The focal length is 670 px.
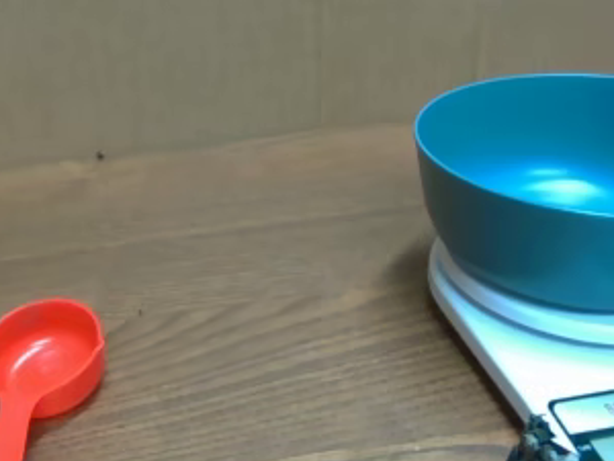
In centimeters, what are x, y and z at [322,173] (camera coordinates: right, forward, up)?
(1.0, 55.1, 4.6)

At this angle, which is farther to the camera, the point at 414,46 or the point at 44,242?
the point at 414,46

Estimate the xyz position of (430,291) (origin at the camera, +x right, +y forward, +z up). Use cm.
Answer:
(7.1, 41.1, -3.6)

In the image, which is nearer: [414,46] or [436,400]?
[436,400]

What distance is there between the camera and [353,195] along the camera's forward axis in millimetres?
515

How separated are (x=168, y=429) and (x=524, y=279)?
0.180 meters

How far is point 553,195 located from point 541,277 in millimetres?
119

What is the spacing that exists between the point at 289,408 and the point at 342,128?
35.7 cm

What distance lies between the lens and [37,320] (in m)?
0.341

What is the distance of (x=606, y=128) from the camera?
41.8cm

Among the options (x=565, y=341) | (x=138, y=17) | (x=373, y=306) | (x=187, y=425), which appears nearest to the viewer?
(x=187, y=425)

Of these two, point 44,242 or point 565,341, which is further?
point 44,242

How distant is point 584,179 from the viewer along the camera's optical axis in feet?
1.399

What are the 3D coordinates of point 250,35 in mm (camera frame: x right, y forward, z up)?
(-50, 575, 168)

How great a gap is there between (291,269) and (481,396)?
0.472ft

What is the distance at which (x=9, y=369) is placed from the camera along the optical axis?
324 mm

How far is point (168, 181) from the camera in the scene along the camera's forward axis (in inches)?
21.33

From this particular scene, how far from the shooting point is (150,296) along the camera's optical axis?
0.405 metres

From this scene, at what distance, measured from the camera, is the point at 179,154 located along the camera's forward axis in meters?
0.590

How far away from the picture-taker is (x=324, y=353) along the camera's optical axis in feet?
1.189

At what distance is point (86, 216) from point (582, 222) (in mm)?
346

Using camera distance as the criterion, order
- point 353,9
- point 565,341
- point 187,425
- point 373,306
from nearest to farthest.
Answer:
point 187,425, point 565,341, point 373,306, point 353,9

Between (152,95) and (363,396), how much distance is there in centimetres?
35.4
